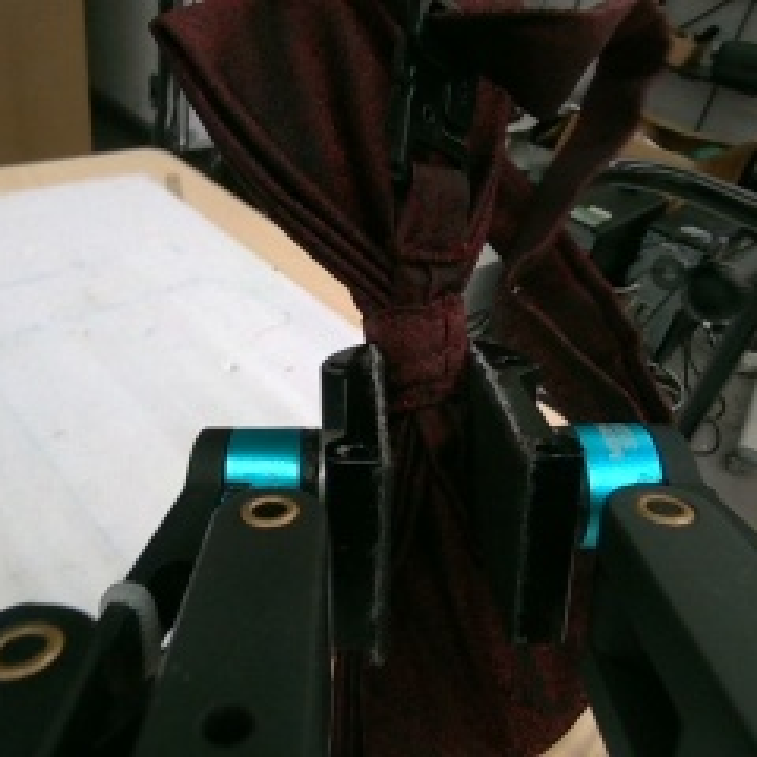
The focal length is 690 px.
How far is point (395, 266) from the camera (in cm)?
9.9
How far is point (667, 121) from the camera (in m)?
2.770
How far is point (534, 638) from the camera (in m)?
0.084
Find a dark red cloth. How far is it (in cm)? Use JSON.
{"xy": [282, 61], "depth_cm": 9.4}
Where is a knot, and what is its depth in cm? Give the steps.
Location: (414, 332)
Edges: (411, 308), (437, 403)
Apparent size = sqrt((437 - 411)**2 + (403 - 308)**2) = 98 px
Physical size ~ 1.5 cm
Depth = focal length * physical size / apparent size = 690 * 1.5 / 98 = 10.6 cm
